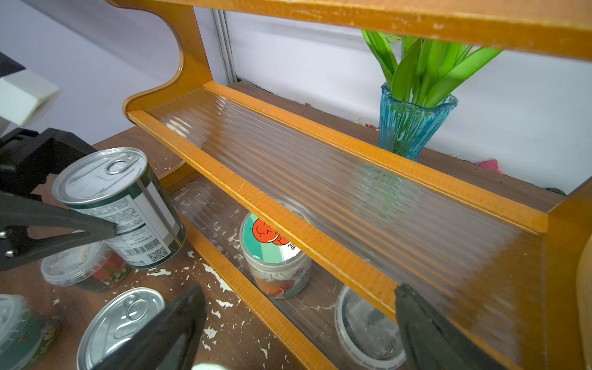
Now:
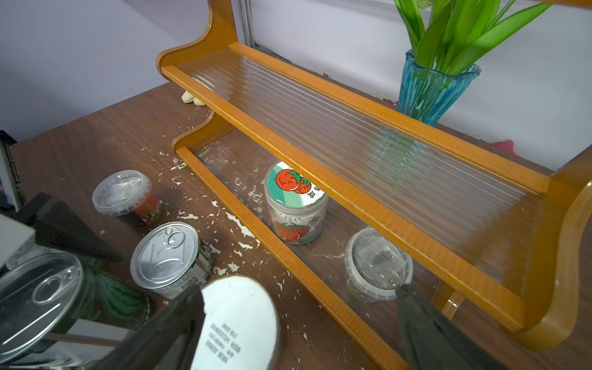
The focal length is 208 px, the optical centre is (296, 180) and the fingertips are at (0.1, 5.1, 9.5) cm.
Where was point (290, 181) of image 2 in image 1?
[268, 230]
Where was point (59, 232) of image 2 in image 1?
out of view
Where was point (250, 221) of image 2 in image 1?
[228, 274]
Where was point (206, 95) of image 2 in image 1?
[174, 142]
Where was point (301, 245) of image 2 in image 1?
[287, 299]
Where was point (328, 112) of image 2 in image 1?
[307, 150]
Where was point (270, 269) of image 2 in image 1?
[253, 332]
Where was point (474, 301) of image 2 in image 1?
out of view
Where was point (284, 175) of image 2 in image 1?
[261, 224]
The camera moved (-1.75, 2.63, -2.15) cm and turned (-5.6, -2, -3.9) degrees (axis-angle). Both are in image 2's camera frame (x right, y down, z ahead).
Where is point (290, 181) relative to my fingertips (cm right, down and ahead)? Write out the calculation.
In image 1: (268, 230)
Lens distortion: small, but non-square pixels can throw off triangulation
Estimated depth: about 25.7 cm
Right of the camera: about -0.9 cm
Down from the camera: about 0.1 cm
Offset = (right, down, depth) - fingertips = (-0.9, 0.1, 25.7) - (0.1, 5.1, 9.5) = (-1.0, -5.0, 16.2) cm
If I closed now, would that point be between the fingertips? no
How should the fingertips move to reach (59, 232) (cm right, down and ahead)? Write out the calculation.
In image 1: out of view, so can't triangulate
Estimated depth: about 18.7 cm
Right of the camera: about -21.4 cm
Down from the camera: about 4.3 cm
Offset = (right, down, depth) - fingertips = (-21.4, 4.3, 18.7) - (0.1, 5.1, 9.5) = (-21.5, -0.8, 9.2) cm
If I closed now, would that point be between the fingertips? no
